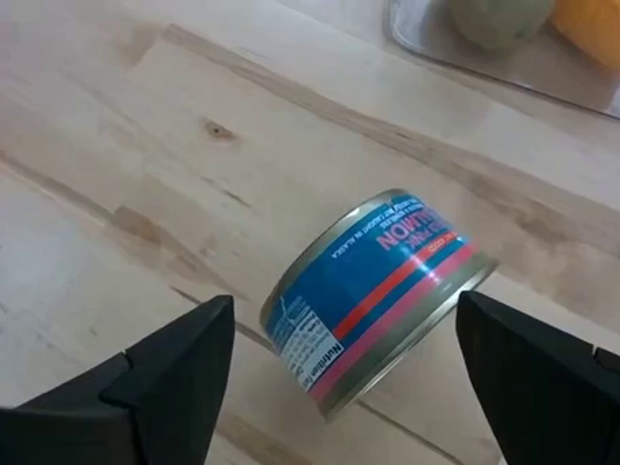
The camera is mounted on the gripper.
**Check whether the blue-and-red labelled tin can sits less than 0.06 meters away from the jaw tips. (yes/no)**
Yes

